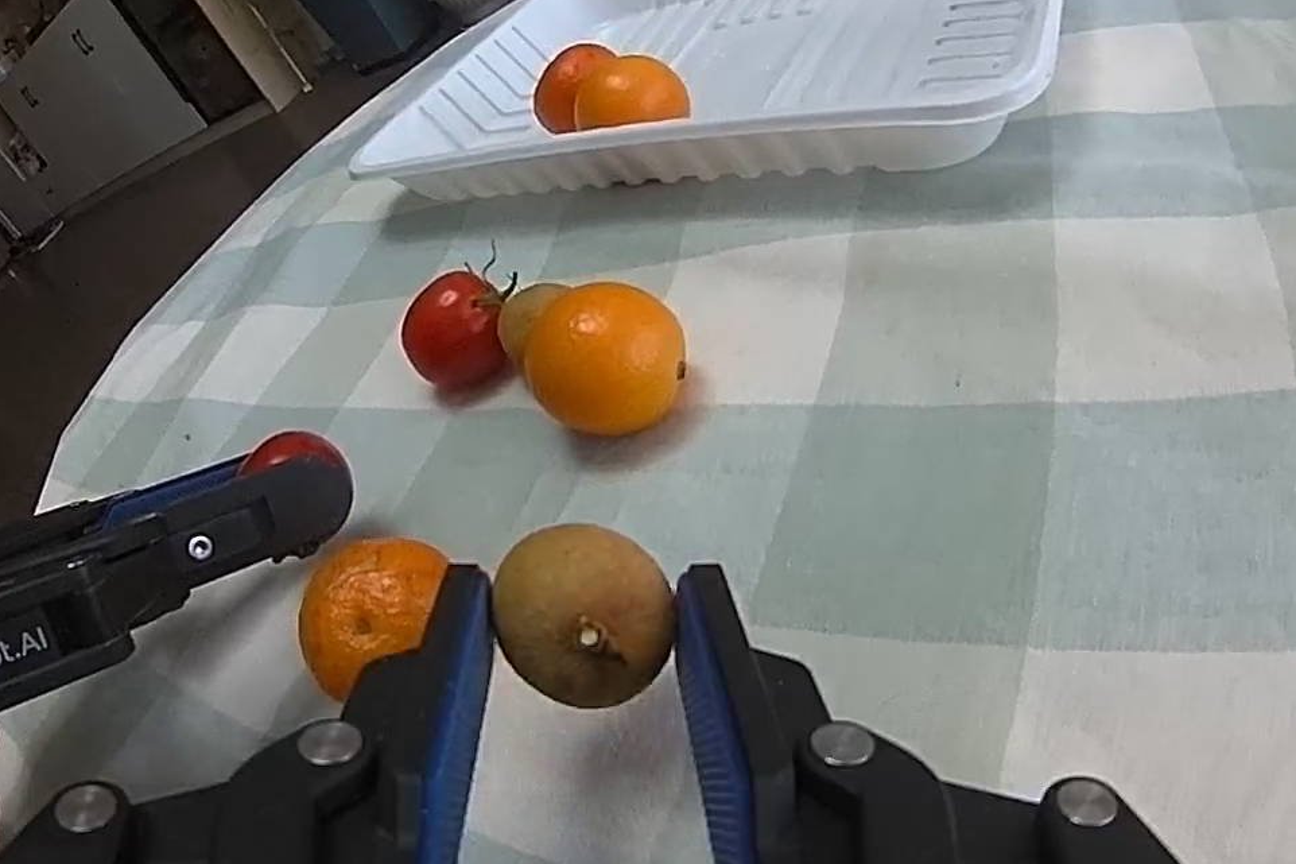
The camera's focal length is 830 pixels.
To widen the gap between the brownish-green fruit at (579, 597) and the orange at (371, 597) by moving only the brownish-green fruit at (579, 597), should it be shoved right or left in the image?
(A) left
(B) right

(B)

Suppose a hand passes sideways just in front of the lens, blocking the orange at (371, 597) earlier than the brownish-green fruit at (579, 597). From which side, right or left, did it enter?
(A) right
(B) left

(B)

